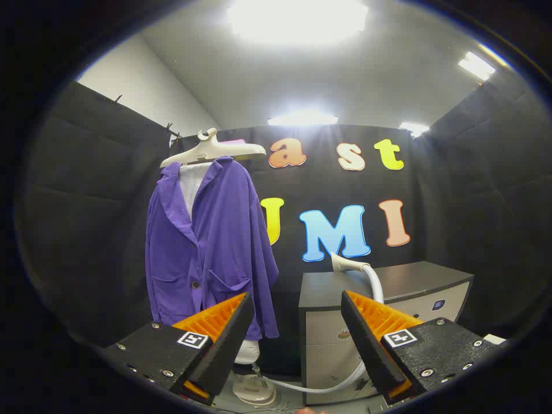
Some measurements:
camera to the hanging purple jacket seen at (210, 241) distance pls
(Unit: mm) 437 millimeters
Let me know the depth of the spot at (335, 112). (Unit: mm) 2739 millimeters
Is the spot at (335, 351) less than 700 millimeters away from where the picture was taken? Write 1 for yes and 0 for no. 1
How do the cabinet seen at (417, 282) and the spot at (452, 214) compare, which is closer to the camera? the cabinet seen at (417, 282)
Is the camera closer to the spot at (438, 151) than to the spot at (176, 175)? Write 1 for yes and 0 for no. 0
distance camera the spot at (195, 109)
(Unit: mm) 2524 millimeters
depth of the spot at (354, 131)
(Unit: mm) 1137 millimeters
